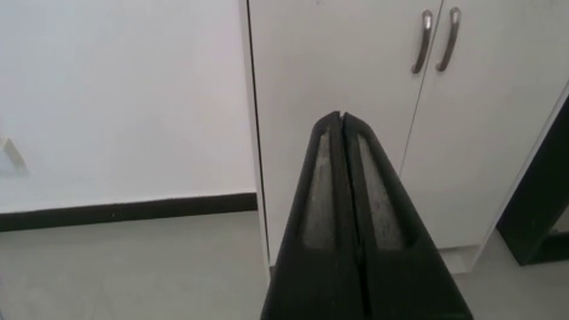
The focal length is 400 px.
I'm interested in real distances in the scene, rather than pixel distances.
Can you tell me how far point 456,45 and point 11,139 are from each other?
91.2 cm

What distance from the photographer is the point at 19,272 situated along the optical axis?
1036 millimetres

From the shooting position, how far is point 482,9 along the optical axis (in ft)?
1.63

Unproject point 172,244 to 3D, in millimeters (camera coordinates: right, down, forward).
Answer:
(-290, 219, 1075)

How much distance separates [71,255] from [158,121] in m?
0.44

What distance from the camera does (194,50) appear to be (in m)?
0.80

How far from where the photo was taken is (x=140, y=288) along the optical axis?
1005mm

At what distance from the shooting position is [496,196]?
2.601 ft

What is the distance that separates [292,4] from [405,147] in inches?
12.85

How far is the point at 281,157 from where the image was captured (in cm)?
62.6

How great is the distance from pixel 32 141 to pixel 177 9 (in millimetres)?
461

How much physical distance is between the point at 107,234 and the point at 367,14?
91.6 centimetres

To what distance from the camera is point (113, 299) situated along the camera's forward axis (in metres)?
0.99

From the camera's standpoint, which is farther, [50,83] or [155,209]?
[155,209]

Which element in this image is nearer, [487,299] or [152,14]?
[152,14]

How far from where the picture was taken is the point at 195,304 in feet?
3.21

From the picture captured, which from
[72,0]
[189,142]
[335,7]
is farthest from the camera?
[189,142]

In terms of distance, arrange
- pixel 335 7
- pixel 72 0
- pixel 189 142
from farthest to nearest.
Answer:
pixel 189 142, pixel 72 0, pixel 335 7

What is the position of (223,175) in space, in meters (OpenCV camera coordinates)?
(-0.156, 0.040, 1.058)

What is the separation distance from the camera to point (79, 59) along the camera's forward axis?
78.4 centimetres

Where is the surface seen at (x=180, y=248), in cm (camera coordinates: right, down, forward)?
(-26.6, 22.7, 106.8)

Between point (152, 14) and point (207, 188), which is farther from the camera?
point (207, 188)

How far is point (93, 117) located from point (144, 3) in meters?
0.29
